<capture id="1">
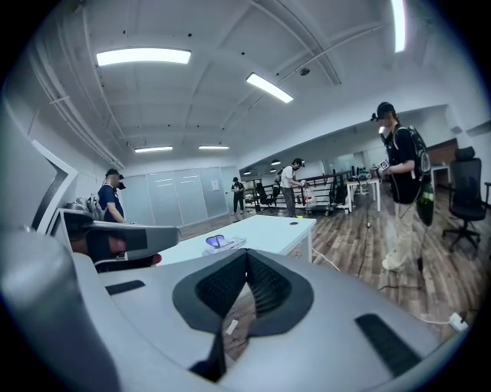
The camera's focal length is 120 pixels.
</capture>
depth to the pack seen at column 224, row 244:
0.53 m
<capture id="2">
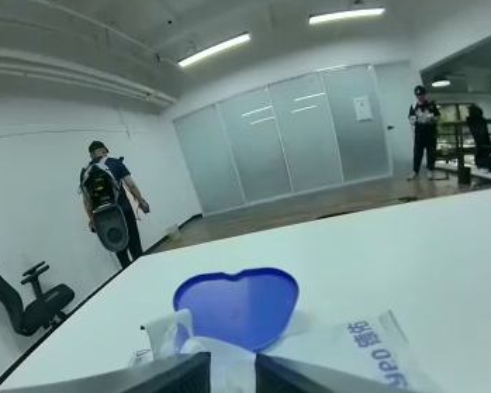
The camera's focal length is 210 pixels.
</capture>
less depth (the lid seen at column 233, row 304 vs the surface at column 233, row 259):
The lid seen at column 233, row 304
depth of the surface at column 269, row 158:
4.46 m
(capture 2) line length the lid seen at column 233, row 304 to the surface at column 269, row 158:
4.42 m
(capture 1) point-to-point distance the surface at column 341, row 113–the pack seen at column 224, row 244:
3.56 m
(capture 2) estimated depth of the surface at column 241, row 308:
0.15 m
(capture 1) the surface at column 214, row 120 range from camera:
3.58 m
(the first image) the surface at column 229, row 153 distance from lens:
5.68 m
